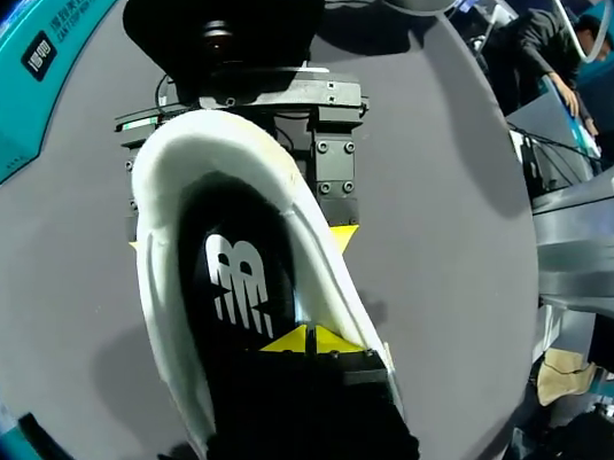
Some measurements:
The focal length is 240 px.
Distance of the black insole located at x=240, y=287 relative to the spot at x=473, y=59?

45.4 cm

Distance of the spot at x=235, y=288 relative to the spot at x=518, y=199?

33.1 cm

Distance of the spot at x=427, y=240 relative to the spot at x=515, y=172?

20.0 cm

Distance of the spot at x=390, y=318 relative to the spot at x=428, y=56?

31.6 cm

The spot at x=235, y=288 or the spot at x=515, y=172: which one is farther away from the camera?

The spot at x=515, y=172

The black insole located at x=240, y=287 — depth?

11.7 cm

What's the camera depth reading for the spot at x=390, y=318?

17.4 cm

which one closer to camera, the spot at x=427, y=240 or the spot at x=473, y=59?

The spot at x=427, y=240

